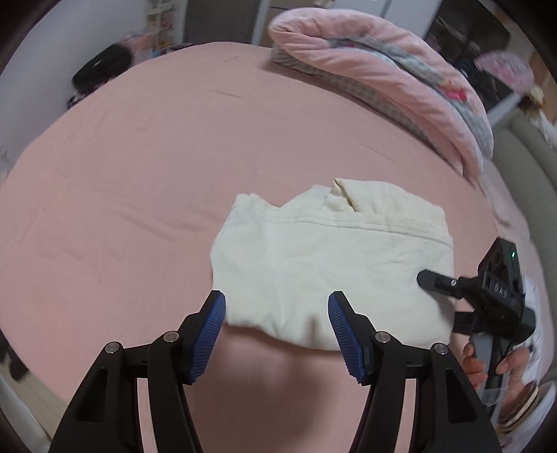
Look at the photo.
Less than 10 cm from the camera: is that where pixel (432, 266) is? Reply YES or NO.
=> NO.
Less than 61 cm from the camera: is that where the pink bed near (139, 181) is? Reply YES or NO.
=> YES.
Less than 8.2 cm from the camera: is that where the cream garment near (324, 265) is? Reply YES or NO.
=> NO.
Less than 34 cm from the camera: is that where the rolled pink quilt near (383, 84) is? Reply YES or NO.
=> NO.
Less than 70 cm from the camera: is that where pixel (228, 142) is? Reply YES or NO.
=> YES.
Less than 100 cm from the camera: is that where pixel (299, 57) is? Reply YES or NO.
=> YES.
i need the depth for pixel (303, 206)
[cm] Round it.
=> Approx. 22 cm.
